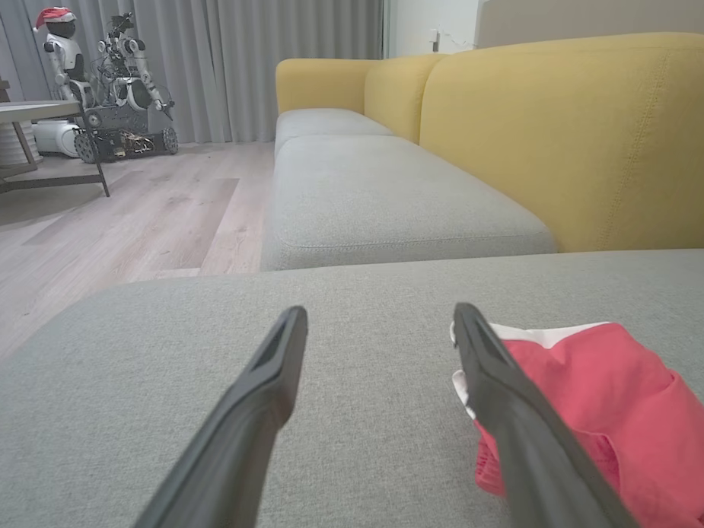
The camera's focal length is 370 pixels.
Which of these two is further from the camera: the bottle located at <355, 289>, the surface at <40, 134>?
Not in this picture.

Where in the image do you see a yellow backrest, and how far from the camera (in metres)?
<598, 138>, 0.646 m

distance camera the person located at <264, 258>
Can't see any person.

